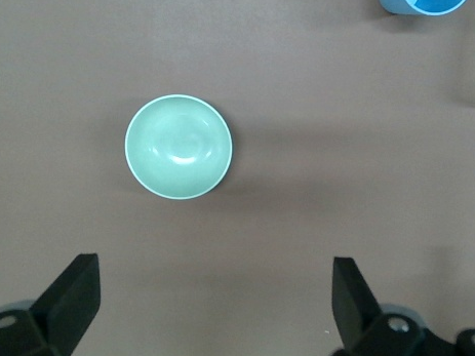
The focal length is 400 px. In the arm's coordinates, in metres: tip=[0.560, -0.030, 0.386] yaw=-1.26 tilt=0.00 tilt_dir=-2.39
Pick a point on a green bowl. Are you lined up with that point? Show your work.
Green bowl: pixel (177, 139)
Spot straight below the gripper: (234, 130)
Error right in the image ~ -0.079 m
Error up in the image ~ -0.009 m
Image right, in the arm's axes = (cos(yaw), sin(yaw)) = (cos(-1.26), sin(-1.26)) = (0.306, -0.952)
Image up, in the arm's axes = (-sin(yaw), cos(yaw)) = (0.952, 0.306)
Move = error right * image right + error up * image up = -0.079 * (0.306, -0.952) + (-0.009) * (0.952, 0.306) = (-0.033, 0.072) m
Target = tip + move = (0.560, -0.030) + (-0.033, 0.072) = (0.527, 0.042) m
Length of the move = sqrt((-0.033)**2 + 0.072**2) = 0.079 m
Lined up (within 0.02 m)? 0.079 >= 0.02, so no
